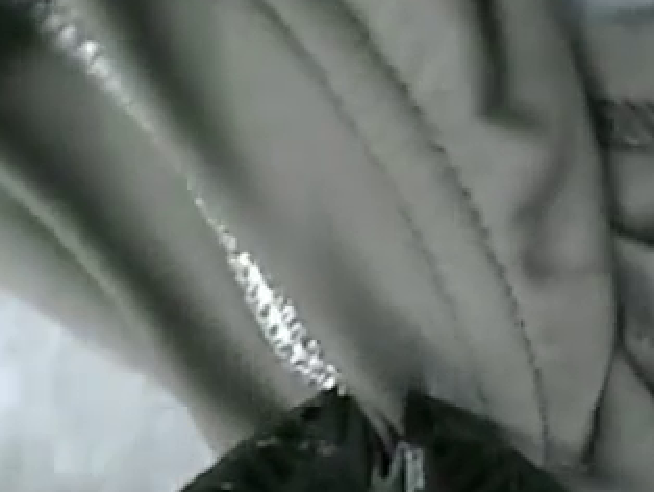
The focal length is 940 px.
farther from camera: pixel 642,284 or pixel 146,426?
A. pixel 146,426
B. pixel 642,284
A. pixel 146,426
